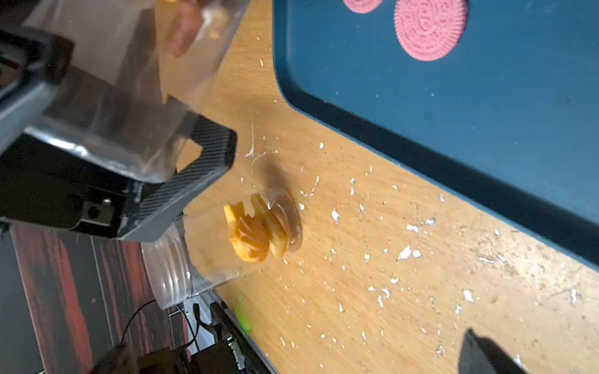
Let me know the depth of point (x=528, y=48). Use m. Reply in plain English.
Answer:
The z-distance from the camera to point (x=528, y=48) is 0.163 meters.
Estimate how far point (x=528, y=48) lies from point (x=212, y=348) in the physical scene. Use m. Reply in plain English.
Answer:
Straight-line distance, point (x=212, y=348) to point (x=528, y=48): 0.535 meters.
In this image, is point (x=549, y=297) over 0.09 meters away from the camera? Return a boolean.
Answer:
true
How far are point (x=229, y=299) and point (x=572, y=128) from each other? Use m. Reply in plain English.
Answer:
Measured in 3D, the distance from point (x=229, y=299) to point (x=572, y=128) is 0.526 meters.
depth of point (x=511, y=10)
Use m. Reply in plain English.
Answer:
From the viewpoint of this photo, point (x=511, y=10) is 0.165 meters away.
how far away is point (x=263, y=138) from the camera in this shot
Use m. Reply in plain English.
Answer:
In camera coordinates, point (x=263, y=138) has a depth of 0.397 meters.
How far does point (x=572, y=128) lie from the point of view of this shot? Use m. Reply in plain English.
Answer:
The estimated depth of point (x=572, y=128) from the camera is 0.158 meters.
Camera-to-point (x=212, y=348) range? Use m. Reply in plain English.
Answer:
Seen from the camera, point (x=212, y=348) lies at a depth of 0.578 meters.
